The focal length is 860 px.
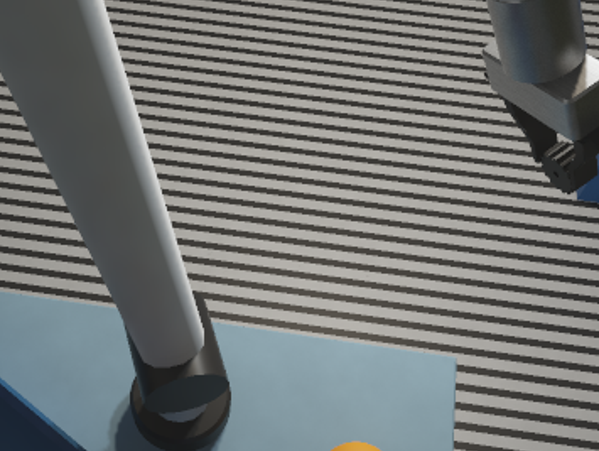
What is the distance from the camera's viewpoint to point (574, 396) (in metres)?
1.854

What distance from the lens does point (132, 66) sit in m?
2.265

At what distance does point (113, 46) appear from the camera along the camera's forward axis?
434mm

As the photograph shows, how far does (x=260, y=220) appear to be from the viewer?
6.678 feet

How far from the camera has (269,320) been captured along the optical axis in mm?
1894

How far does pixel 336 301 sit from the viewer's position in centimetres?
193.3
